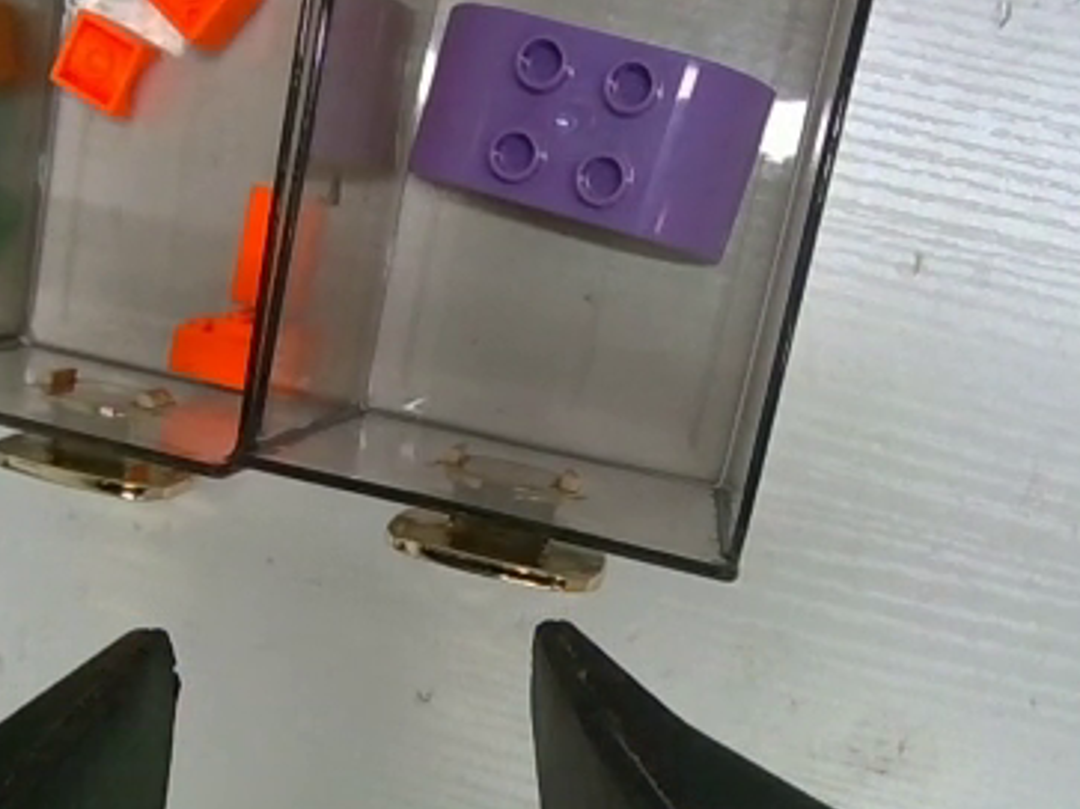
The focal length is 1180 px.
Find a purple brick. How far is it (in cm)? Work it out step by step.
Position in the image: (569, 120)
Edge pixels: (434, 79), (750, 176)
Span in pixels = sqrt((750 - 434)**2 + (176 - 79)**2) = 331 px
Real span ~ 6.0 cm
Depth = focal length * real span / span in pixels = 1180 * 6.0 / 331 = 21.4 cm
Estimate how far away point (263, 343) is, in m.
0.186
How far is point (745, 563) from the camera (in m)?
0.231
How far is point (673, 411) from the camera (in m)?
0.230
